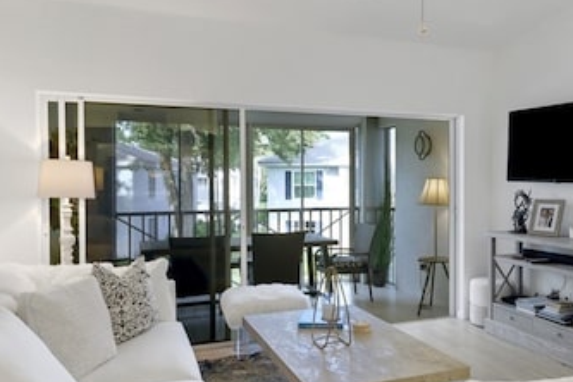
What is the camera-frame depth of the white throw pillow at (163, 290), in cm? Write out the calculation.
Opposite edges: (158, 258), (167, 322)
True span across the line of sight ≈ 39.0 cm
Span in pixels = sqrt((167 - 158)^2 + (322 - 258)^2) = 65 px
Focal length ≈ 530 px
Distance = focal length * true span / span in pixels = 530 * 39.0 / 65 = 318.0 cm
